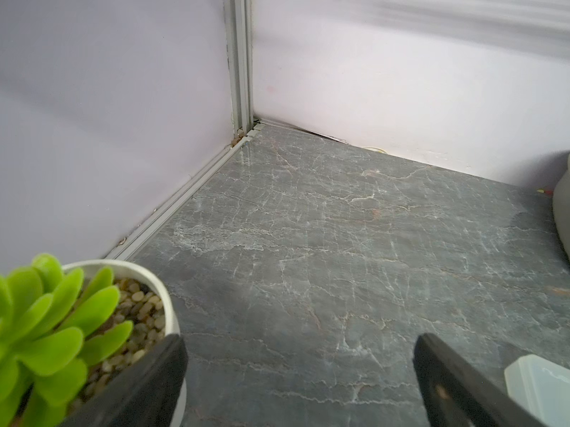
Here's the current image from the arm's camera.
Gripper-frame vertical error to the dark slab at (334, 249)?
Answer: Move 0.064 metres down.
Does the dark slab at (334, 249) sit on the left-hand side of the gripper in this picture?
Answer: No.
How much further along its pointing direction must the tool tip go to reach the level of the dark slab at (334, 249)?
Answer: 0.150 metres in the pointing direction.
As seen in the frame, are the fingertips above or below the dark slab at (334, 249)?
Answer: The fingertips appear below the dark slab at (334, 249) in the frame.
